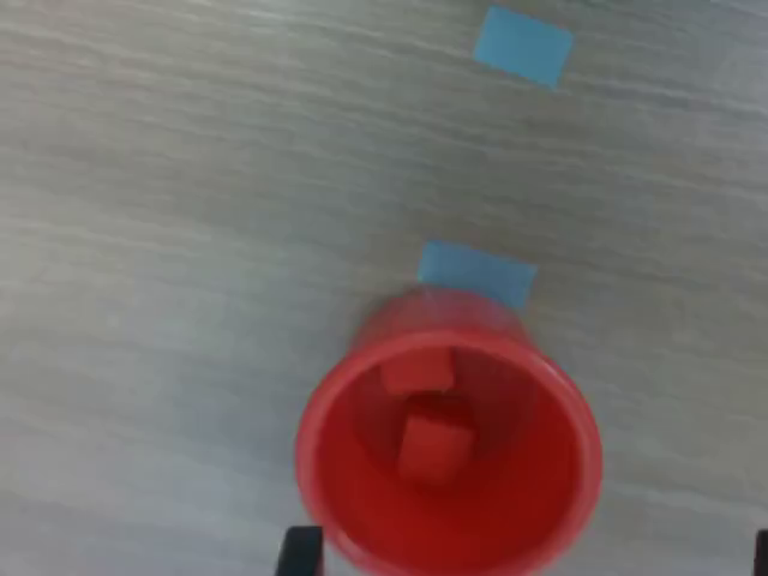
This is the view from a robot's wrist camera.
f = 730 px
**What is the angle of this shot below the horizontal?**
72 deg.

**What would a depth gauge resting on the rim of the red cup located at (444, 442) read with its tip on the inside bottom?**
7.1 cm.

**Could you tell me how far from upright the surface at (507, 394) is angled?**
71 deg.

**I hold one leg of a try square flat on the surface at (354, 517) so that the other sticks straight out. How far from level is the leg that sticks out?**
2 deg.

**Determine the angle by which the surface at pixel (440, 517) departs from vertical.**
2 deg.

